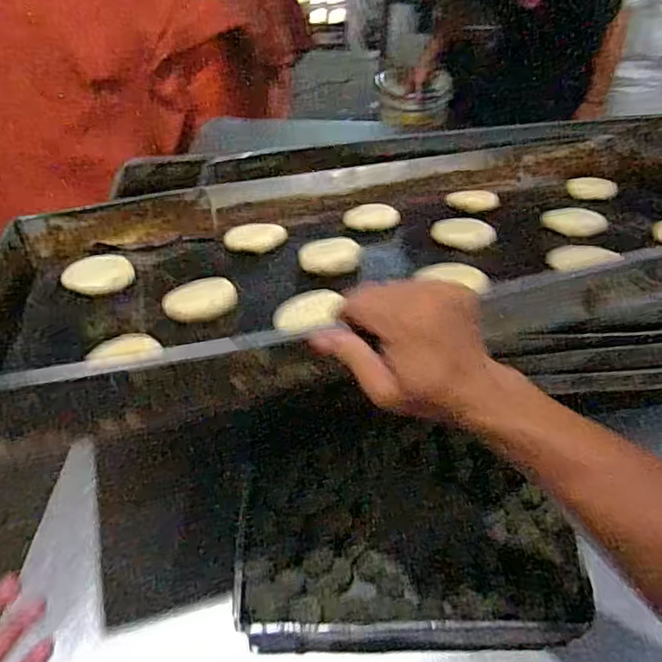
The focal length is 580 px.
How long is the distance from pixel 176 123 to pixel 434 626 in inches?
64.06

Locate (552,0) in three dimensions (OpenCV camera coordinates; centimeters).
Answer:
(67.7, -101.3, 163.5)

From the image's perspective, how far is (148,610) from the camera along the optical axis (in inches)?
26.35

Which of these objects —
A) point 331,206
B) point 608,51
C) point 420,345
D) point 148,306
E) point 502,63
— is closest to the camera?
point 420,345

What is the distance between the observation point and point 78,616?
651 millimetres

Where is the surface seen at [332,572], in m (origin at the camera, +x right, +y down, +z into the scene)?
(0.003, 0.259, 0.656)

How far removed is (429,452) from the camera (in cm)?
71.3

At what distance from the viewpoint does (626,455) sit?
37.7 cm

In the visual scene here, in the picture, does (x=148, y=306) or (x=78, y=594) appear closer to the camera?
(x=148, y=306)

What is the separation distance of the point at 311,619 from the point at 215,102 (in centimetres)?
162.9

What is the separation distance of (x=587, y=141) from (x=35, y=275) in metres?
0.771

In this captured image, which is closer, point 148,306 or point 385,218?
point 148,306

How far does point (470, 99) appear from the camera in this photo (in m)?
2.123

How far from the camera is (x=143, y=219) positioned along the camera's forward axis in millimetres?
709

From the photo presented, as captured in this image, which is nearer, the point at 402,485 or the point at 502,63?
the point at 402,485

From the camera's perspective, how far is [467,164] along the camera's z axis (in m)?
0.783

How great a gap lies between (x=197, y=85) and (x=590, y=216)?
1.438 metres

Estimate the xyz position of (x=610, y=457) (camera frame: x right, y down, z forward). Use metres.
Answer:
(0.186, 0.083, 0.382)

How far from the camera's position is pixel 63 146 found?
1.810m

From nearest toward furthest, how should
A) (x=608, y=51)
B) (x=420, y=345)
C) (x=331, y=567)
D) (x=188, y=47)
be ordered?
(x=420, y=345)
(x=331, y=567)
(x=608, y=51)
(x=188, y=47)

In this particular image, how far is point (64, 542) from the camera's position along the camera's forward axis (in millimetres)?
692

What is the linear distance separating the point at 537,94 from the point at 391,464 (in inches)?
61.87

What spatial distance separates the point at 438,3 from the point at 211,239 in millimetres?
1896
